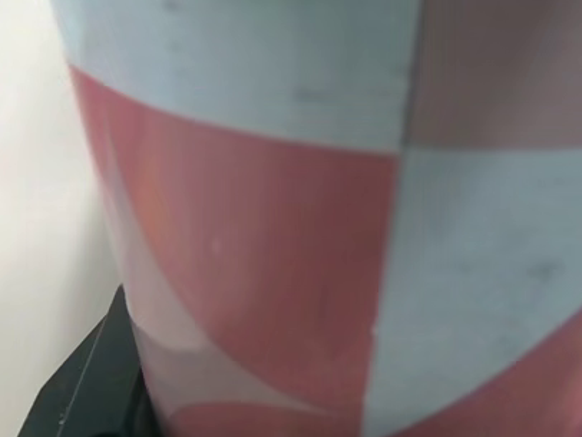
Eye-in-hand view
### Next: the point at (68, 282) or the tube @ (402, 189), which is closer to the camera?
the tube @ (402, 189)

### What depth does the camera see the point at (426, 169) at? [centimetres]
4.2 cm

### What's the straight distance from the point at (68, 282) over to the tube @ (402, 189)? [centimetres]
13.2 cm

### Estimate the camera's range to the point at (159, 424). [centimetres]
6.2 cm

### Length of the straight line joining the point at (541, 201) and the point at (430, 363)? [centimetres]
1.8 cm

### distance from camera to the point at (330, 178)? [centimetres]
4.4 cm

